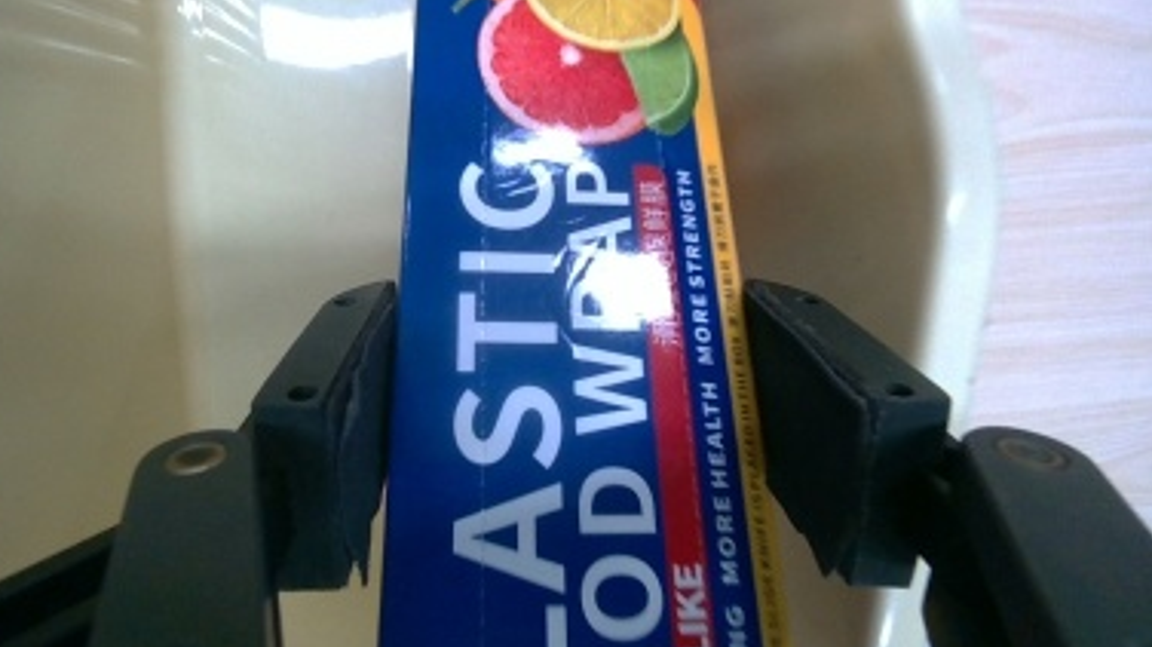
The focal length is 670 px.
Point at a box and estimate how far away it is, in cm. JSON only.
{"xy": [580, 544], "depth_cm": 7.8}
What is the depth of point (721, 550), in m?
0.079
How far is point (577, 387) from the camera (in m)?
0.083
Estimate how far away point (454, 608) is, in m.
0.077
